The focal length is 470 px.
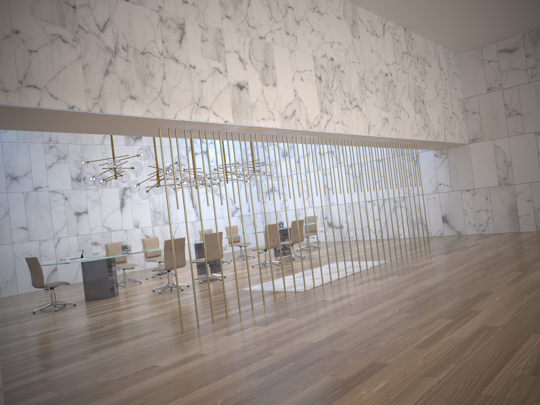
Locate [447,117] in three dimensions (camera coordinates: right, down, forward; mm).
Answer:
(4510, -2145, 11850)

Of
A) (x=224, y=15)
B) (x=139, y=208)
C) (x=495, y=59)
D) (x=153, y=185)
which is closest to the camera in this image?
(x=224, y=15)

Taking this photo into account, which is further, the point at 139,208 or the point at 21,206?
the point at 139,208

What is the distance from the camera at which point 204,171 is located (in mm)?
6006

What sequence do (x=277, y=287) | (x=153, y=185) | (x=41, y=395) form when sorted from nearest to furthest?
(x=41, y=395)
(x=277, y=287)
(x=153, y=185)

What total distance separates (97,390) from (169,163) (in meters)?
11.7

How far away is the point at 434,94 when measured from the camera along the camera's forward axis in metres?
11.4

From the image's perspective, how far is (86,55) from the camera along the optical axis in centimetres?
466

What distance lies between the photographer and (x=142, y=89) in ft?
16.7

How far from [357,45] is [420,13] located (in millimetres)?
1995

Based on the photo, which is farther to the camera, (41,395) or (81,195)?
(81,195)

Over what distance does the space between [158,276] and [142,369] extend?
25.3 ft

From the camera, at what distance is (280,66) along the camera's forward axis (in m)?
6.96

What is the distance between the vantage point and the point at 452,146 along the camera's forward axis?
13.0m

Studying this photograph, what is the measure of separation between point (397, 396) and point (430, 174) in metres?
11.4

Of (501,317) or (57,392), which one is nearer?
(57,392)

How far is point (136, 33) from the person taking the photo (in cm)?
512

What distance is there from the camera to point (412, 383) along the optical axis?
10.8 ft

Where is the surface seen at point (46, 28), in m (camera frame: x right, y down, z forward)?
(-2.09, -1.63, 4.38)

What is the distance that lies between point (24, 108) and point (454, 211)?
1172 cm

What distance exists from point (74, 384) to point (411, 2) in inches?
339

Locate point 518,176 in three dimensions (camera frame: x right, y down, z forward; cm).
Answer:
(642, -66, 1208)

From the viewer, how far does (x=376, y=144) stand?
950 cm
